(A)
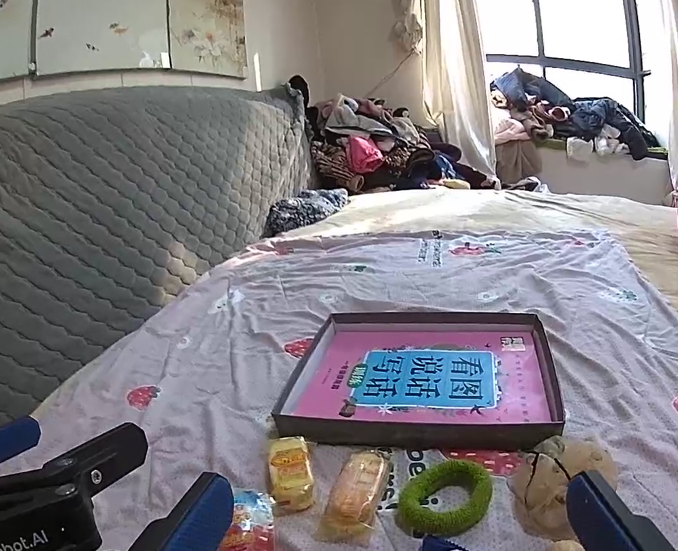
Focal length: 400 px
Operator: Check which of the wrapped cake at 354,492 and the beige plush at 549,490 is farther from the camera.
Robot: wrapped cake
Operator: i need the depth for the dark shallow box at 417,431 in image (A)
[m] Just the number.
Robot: 0.359
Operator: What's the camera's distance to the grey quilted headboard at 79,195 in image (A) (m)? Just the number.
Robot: 0.722
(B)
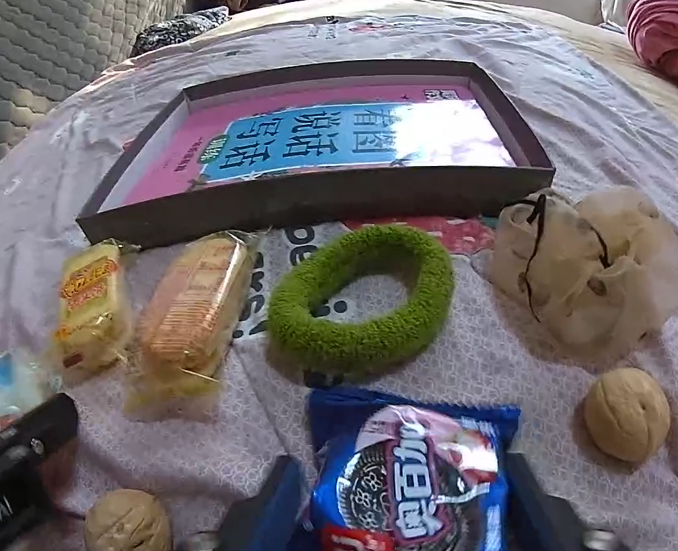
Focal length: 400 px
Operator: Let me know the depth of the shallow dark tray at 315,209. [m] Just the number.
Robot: 0.227
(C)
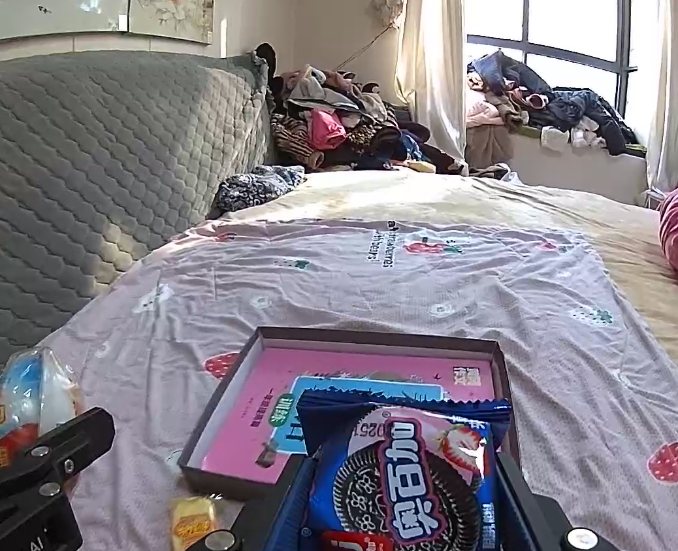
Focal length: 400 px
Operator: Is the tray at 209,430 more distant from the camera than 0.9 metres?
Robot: No
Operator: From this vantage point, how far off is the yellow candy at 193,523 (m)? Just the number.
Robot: 0.261
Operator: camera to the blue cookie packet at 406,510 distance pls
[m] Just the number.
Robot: 0.086
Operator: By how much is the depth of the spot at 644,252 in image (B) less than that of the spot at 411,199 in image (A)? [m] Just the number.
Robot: 1.481
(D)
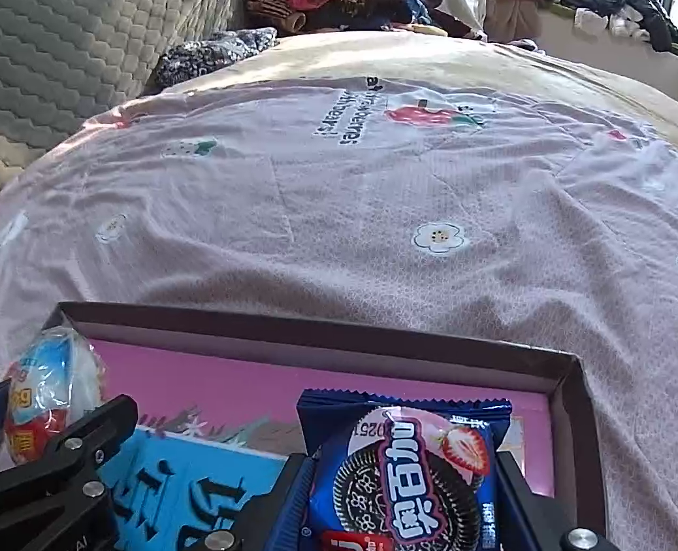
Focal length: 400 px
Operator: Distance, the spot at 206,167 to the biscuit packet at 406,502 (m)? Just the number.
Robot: 0.358
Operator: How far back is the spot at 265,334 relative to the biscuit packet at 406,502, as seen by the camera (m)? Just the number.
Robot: 0.107
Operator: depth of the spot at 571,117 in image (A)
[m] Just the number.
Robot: 2.450
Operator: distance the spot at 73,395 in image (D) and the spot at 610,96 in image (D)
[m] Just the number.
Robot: 1.012
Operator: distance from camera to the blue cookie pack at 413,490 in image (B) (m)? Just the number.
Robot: 0.090
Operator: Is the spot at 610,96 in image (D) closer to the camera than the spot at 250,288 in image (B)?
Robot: No
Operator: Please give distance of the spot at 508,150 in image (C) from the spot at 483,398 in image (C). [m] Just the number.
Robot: 2.517
